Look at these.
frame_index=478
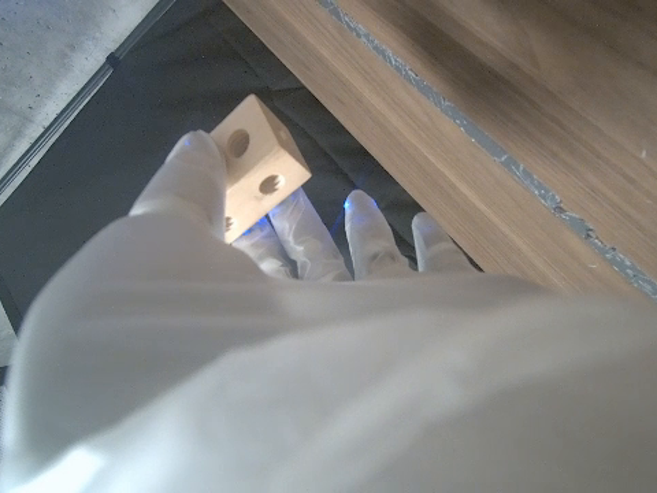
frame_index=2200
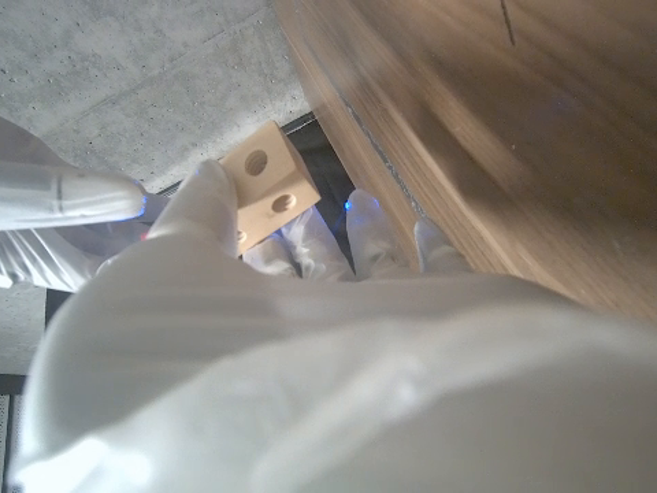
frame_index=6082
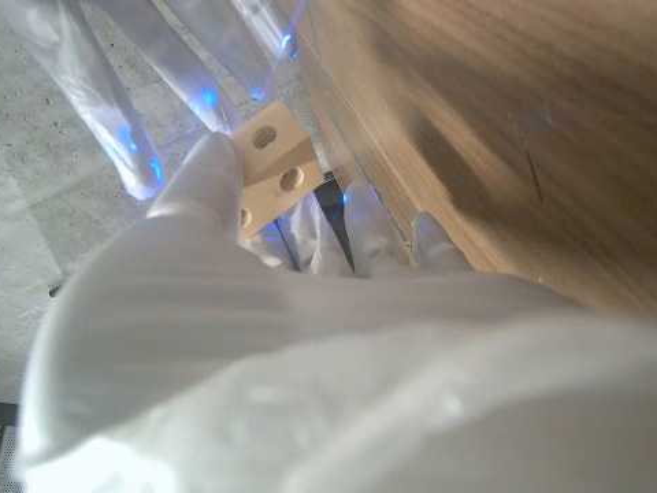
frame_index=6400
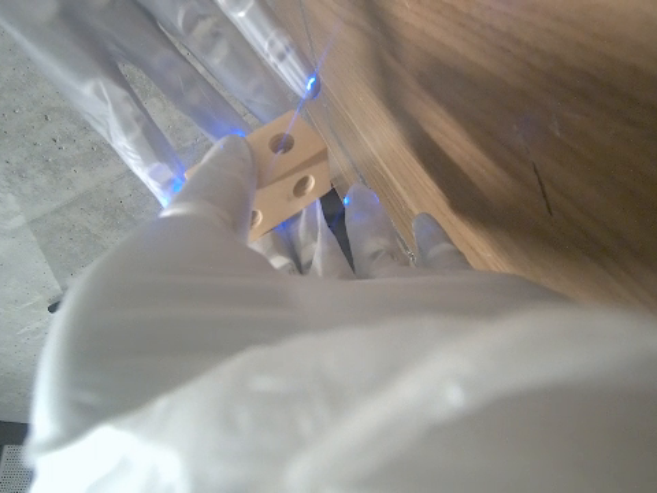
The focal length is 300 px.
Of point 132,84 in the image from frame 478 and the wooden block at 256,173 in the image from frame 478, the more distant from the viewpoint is point 132,84 in the image from frame 478.
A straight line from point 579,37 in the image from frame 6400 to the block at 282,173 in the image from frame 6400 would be 100 millimeters long.
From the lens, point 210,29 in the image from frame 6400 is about 151 millimeters away.
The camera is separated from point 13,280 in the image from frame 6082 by 790 millimeters.
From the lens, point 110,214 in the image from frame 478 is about 666 millimeters away.
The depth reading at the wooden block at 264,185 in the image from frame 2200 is 120 millimeters.
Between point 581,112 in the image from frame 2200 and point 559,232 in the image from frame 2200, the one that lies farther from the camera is point 559,232 in the image from frame 2200.
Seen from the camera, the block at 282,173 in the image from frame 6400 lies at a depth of 122 millimeters.
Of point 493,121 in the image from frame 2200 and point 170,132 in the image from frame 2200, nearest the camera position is point 493,121 in the image from frame 2200.
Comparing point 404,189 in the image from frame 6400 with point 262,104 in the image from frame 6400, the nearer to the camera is point 262,104 in the image from frame 6400.
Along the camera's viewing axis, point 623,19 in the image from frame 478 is 111 millimeters out.
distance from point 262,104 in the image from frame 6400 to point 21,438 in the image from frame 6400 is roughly 1727 millimeters
